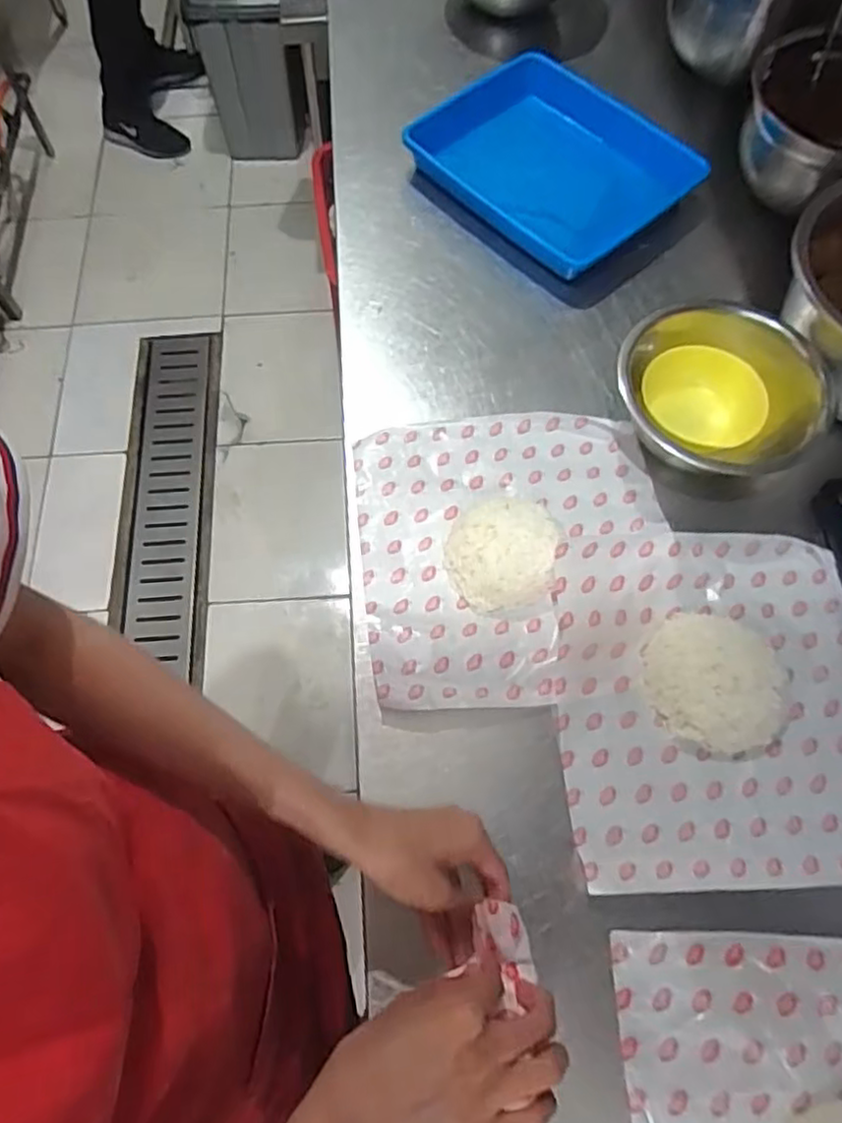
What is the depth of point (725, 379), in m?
0.52
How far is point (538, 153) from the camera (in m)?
0.69
